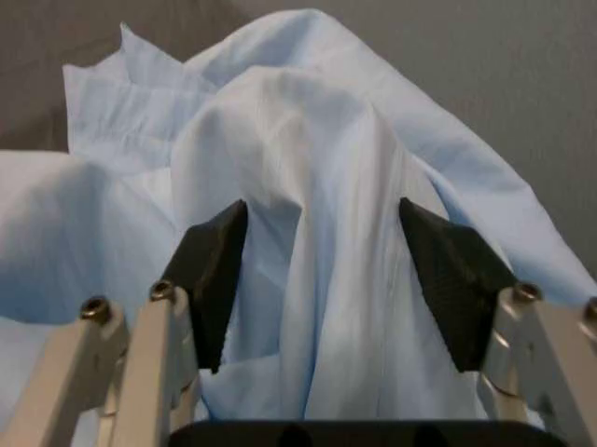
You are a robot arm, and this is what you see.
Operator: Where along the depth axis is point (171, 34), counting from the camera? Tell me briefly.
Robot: The depth is 15.3 inches.
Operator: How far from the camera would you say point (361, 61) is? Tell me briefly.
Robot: Depth: 9.2 inches.
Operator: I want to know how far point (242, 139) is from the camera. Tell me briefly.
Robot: Point (242, 139) sits about 5.3 inches away.
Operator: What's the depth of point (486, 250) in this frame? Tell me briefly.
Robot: Looks like 4.1 inches.
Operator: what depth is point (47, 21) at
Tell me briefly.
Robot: It's roughly 13.1 inches from the lens.
